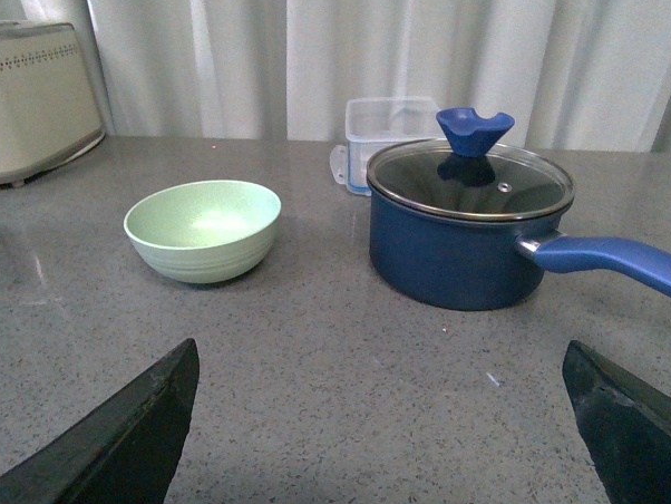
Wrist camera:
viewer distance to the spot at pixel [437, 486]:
235 millimetres
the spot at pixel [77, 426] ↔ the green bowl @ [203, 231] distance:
389 millimetres
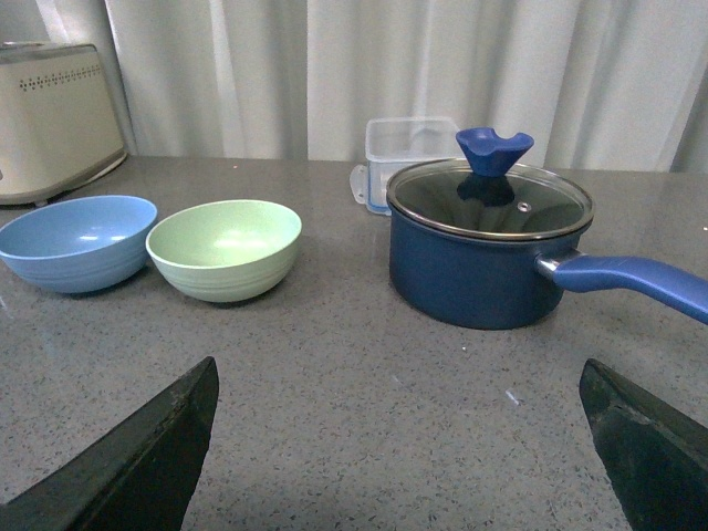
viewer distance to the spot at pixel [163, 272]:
362 millimetres
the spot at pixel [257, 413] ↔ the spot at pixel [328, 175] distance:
475 millimetres
